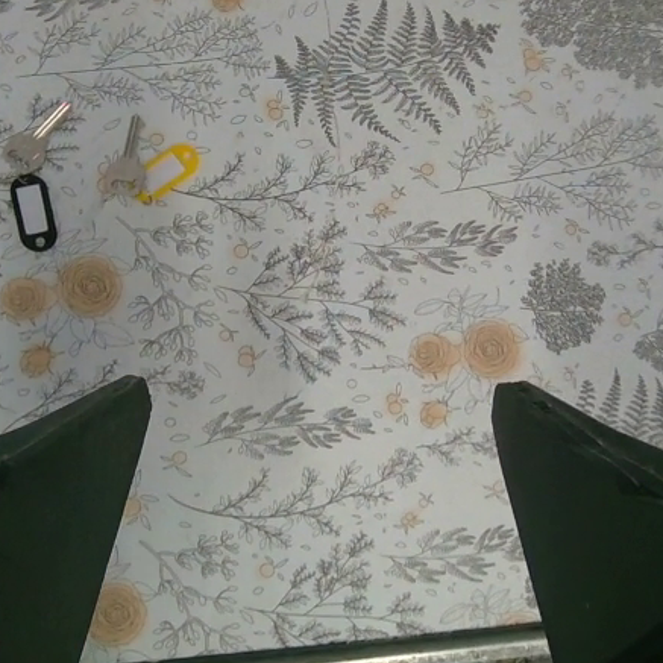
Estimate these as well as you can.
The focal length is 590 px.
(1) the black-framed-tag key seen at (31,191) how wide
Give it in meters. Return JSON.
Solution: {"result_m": 0.022}
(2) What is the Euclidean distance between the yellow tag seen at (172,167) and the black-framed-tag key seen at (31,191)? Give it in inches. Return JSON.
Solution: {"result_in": 3.4}
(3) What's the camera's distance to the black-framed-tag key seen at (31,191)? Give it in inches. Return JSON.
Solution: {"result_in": 14.2}
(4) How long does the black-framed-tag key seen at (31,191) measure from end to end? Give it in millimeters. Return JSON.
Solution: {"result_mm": 48}
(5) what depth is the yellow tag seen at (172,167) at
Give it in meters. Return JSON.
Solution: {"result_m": 0.372}
